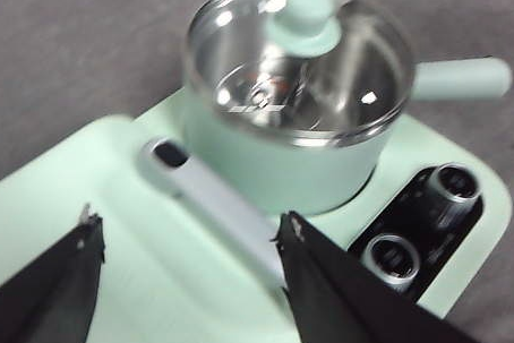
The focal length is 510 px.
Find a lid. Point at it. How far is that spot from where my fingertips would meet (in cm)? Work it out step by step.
Where the fingertips would meet: pixel (197, 230), depth: about 12.3 cm
Lid: pixel (328, 80), depth: about 39.2 cm
Ahead = object depth - fingertip depth = 39.2 - 12.3 = 26.9 cm
Right of the fingertips: about 10.3 cm
Down from the fingertips: about -5.0 cm
Total distance = sqrt(ahead^2 + right^2 + down^2) = sqrt(26.9^2 + 10.3^2 + (-5.0)^2) = 29.2 cm
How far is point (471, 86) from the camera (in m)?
0.38
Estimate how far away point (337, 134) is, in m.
0.30
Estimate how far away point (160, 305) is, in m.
0.29
